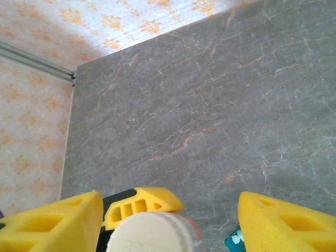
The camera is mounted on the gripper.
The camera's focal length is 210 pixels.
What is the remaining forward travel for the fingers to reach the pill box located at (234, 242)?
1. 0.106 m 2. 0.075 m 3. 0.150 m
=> 3
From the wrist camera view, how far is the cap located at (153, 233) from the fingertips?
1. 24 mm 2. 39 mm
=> 1
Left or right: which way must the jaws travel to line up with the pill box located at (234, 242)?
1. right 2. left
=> 1
